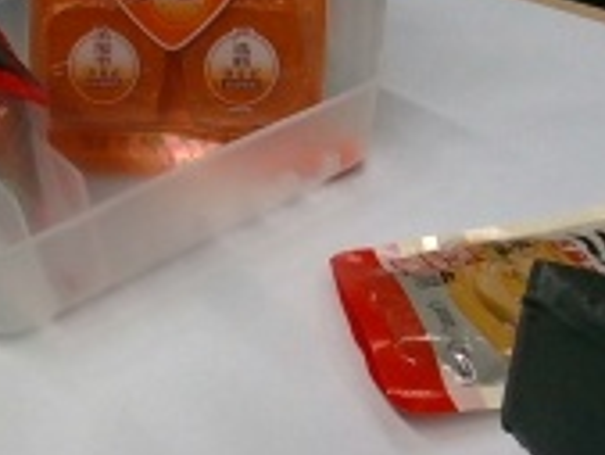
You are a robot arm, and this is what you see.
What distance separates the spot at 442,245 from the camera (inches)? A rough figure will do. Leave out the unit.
13
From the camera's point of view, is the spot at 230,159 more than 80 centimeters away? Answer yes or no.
no
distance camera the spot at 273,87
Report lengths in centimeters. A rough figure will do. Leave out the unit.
39
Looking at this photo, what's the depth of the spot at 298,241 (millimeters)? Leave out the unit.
360
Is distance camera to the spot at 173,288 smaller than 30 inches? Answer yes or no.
yes
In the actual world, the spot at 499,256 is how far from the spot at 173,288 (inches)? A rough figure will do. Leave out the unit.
5
